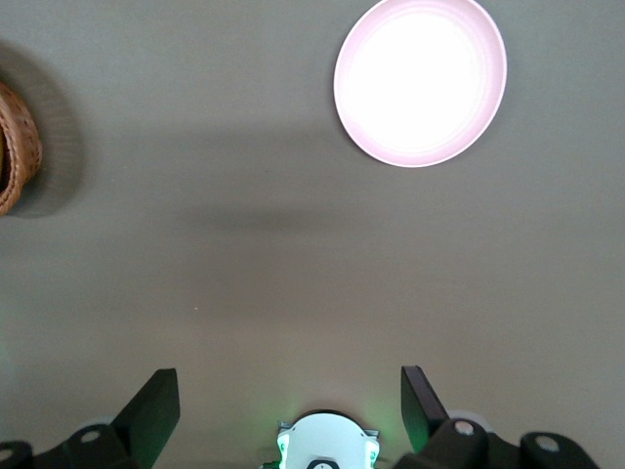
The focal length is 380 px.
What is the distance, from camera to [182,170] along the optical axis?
53.5 cm

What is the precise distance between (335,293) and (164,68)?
39.2cm

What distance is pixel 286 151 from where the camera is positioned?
50.9cm

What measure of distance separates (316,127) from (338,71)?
74mm

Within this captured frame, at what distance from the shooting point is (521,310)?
55.8 centimetres

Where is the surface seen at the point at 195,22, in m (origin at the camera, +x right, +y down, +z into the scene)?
(-0.147, -0.262, 0.461)

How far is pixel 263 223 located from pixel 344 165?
0.144 m

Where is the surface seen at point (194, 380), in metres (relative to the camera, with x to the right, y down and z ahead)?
(-0.218, 0.262, 0.682)

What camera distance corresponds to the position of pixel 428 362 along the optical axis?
2.004 feet

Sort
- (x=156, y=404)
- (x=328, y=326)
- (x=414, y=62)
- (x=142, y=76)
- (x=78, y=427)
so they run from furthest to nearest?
(x=78, y=427) > (x=328, y=326) > (x=142, y=76) > (x=414, y=62) > (x=156, y=404)

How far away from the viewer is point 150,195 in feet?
1.822

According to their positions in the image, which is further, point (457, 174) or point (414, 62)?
point (457, 174)

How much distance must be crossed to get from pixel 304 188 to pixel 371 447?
486mm

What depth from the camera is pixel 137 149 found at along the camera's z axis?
0.530 m

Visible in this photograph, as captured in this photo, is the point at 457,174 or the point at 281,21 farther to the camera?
the point at 457,174

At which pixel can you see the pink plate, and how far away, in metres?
[420,82], 0.450 metres

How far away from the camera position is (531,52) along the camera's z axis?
0.433m

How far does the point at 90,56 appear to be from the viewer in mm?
489
